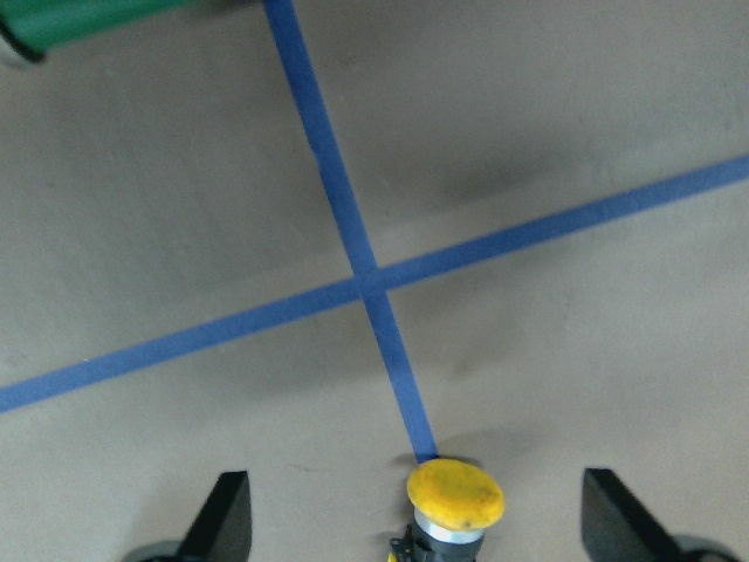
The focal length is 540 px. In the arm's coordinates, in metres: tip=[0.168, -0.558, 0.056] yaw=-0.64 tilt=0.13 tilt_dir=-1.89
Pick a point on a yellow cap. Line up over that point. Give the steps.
Yellow cap: at (451, 491)
Where the gripper would land: (402, 392)
Offset right in the picture ≈ 0.017 m
Offset up in the picture ≈ -0.031 m
Picture right, in the arm's axes = (cos(yaw), sin(yaw)) = (cos(-0.64), sin(-0.64)) = (0.802, -0.597)
Picture up, in the arm's axes = (-sin(yaw), cos(yaw)) = (0.597, 0.802)
Move = offset right · picture right + offset up · picture up = 0.017 · (0.802, -0.597) + (-0.031) · (0.597, 0.802) = (-0.005, -0.035) m
Target = tip + move = (0.168, -0.558) + (-0.005, -0.035) = (0.163, -0.593) m
Length of the move = √((-0.005)² + (-0.035)²) = 0.035 m
Lined up to begin with (within 0.02 m)? 0.035 ≥ 0.02, so no
